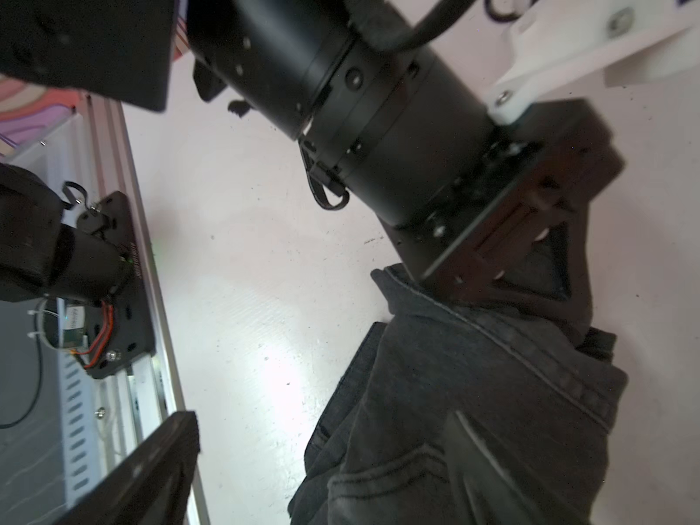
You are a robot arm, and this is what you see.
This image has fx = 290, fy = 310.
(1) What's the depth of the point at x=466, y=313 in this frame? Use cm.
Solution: 12.6
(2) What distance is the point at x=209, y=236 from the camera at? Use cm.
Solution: 30.3
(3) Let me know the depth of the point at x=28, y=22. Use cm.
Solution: 6.5
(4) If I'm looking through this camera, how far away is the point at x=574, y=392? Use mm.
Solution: 123
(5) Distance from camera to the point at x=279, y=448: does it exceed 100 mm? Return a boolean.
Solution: True
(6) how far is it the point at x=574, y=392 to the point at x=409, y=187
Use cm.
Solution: 10.1
